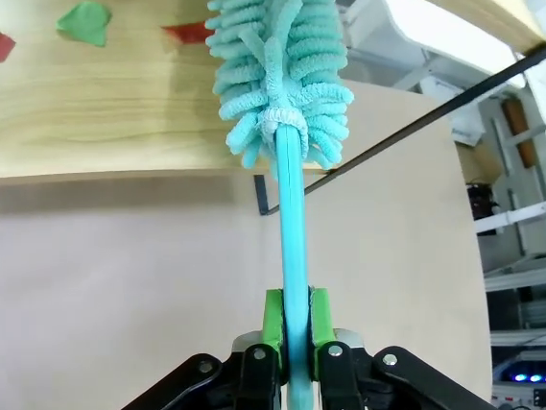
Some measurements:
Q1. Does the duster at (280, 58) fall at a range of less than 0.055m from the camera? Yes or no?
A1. No.

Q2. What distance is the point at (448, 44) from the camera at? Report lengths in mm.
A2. Approximately 694mm.

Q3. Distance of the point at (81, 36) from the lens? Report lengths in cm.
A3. Approximately 20.5cm.

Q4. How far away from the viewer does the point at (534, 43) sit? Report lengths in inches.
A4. Approximately 3.8in.

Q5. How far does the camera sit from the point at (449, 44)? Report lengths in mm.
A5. Approximately 696mm.

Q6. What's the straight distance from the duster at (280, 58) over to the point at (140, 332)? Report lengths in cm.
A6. Approximately 30.4cm.

